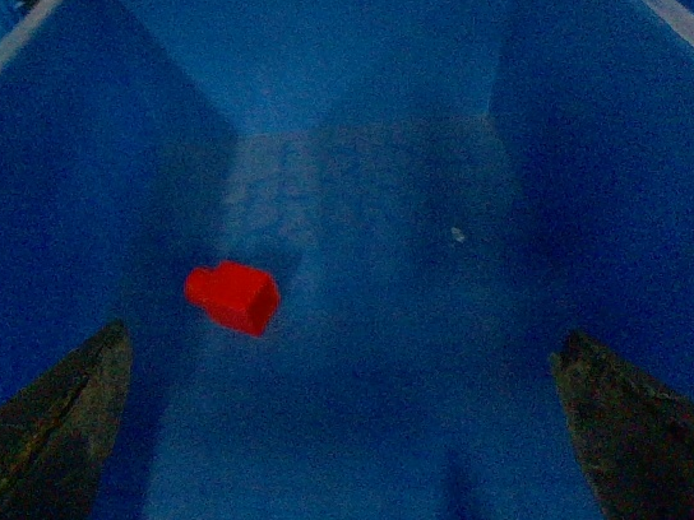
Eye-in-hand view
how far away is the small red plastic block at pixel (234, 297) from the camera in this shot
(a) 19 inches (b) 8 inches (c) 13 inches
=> (c) 13 inches
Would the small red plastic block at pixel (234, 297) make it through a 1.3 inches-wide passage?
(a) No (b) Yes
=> (a) No
